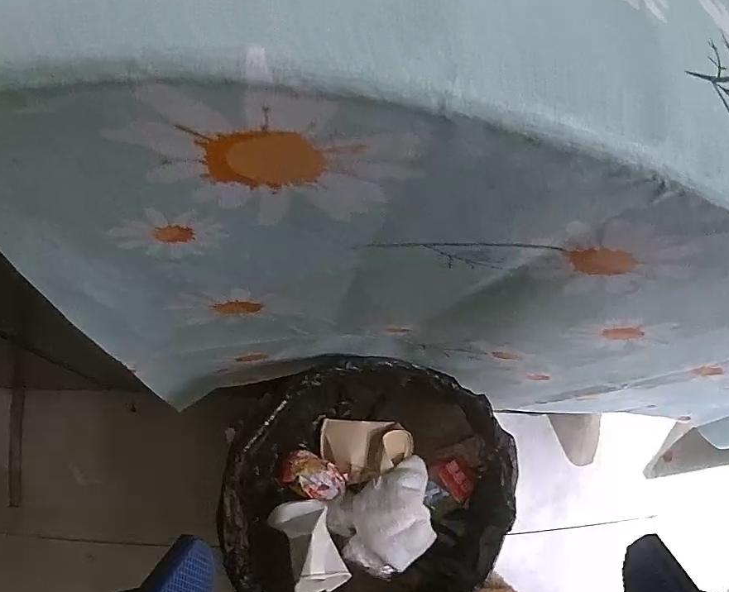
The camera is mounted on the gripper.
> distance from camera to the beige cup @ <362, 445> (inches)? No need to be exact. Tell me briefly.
18 in from the camera.
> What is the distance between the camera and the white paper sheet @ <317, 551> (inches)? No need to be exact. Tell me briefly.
I'd say 16 in.
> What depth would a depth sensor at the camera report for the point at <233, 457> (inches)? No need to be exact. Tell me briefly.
It's roughly 14 in from the lens.
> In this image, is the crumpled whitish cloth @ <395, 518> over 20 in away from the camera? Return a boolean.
False
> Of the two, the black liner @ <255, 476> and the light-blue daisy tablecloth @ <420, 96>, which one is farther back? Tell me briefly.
I'd go with the black liner.
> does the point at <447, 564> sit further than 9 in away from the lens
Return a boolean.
True
